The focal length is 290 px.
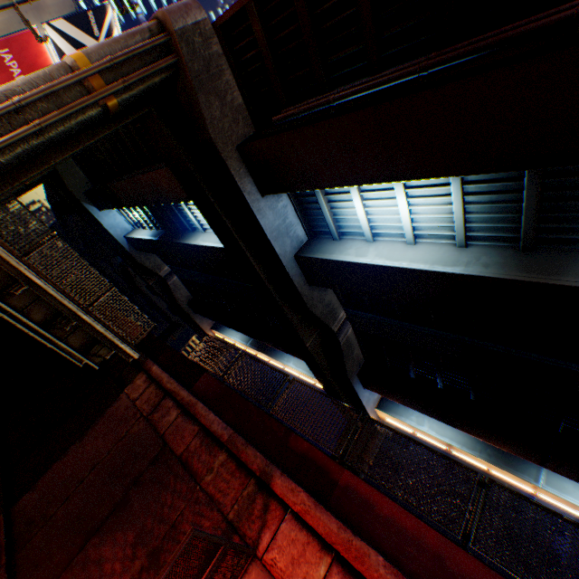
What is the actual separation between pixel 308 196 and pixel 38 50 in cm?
1767

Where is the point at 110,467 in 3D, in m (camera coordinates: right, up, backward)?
(-5.56, -5.54, -9.02)

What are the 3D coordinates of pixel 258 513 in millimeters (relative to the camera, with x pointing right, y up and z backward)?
(-681, -4882, -6312)

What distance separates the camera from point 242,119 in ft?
36.2

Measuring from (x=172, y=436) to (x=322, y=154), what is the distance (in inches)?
388

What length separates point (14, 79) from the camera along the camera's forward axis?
16.0 m

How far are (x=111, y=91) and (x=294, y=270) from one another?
30.8 ft

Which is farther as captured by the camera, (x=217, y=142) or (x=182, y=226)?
(x=182, y=226)

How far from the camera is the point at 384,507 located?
5641mm

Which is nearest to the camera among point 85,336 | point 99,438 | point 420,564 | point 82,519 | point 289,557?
point 420,564

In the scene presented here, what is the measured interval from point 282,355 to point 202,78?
27.0 m

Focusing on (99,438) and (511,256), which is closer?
(511,256)

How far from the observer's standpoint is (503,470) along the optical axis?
1817cm

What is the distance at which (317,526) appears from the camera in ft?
18.3

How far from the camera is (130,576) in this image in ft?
21.5

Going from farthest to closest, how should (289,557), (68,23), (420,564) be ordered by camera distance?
(68,23) > (289,557) > (420,564)

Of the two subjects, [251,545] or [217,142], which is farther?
[217,142]

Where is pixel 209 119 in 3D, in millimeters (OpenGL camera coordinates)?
(-2798, 5928, -10117)

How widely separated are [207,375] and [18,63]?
66.0ft

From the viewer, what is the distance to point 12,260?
9102 mm

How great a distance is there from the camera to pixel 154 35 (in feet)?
29.5

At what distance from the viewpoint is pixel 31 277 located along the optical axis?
948cm

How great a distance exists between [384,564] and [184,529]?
460 cm
